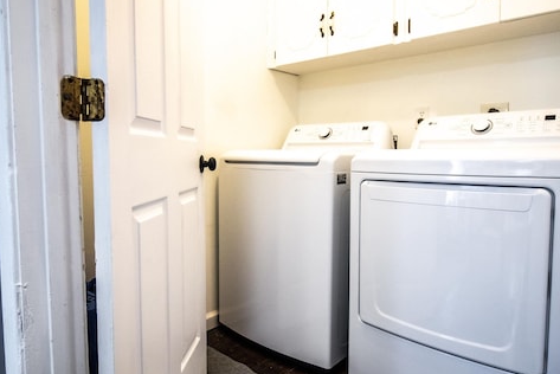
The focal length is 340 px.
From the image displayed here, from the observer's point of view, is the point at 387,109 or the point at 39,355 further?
the point at 387,109

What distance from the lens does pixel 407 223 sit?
1220mm

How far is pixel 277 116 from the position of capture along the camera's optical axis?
2255 mm

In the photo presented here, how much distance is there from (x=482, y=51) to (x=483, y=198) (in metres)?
1.09

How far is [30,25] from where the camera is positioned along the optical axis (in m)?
0.56

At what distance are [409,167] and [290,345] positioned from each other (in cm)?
95

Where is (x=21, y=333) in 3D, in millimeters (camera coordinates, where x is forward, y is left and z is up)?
(572, 471, -267)

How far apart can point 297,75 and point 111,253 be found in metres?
2.01

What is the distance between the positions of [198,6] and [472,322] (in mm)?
1454

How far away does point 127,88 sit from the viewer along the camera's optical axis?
746 millimetres

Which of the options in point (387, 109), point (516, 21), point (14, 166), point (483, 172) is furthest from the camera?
point (387, 109)

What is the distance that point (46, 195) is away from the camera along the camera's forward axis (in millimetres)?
593

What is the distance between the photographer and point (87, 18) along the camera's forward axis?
132 centimetres

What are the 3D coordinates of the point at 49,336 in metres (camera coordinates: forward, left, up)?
(0.61, 0.44, -0.29)

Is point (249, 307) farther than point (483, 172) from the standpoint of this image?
Yes

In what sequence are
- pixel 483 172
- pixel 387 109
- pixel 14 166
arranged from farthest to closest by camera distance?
pixel 387 109 → pixel 483 172 → pixel 14 166

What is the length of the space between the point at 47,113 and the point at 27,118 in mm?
36

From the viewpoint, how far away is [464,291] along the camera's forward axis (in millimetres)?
1128

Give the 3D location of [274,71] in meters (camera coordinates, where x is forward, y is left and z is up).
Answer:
(2.20, 0.05, 0.75)

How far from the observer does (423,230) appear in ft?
3.91

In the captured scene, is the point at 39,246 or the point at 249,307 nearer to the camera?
the point at 39,246

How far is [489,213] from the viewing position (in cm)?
108

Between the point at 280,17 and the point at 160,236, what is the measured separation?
169 cm
